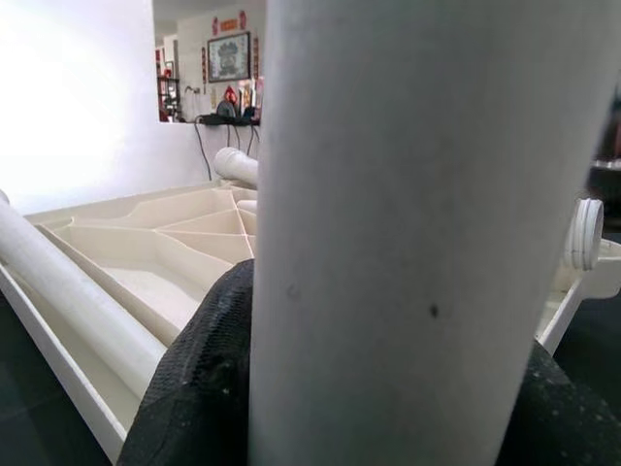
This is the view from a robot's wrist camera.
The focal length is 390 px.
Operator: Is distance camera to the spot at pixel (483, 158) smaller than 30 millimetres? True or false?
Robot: false
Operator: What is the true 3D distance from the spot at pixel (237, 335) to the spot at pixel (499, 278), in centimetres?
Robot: 4.1 centimetres
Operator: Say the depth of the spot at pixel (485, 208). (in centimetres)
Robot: 5.2 centimetres
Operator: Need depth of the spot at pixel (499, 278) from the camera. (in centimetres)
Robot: 5.6 centimetres
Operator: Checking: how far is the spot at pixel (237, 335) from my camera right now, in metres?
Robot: 0.063 metres
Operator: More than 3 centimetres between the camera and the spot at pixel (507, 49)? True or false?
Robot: true
